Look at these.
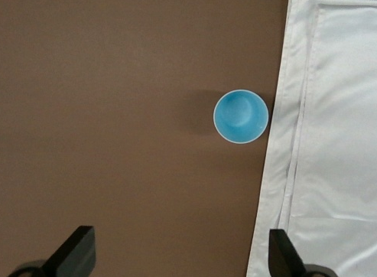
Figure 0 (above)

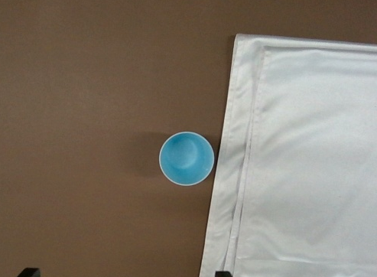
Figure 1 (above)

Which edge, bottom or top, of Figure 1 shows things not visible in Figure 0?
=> Top.
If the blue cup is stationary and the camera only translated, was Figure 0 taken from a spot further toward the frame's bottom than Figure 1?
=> Yes.
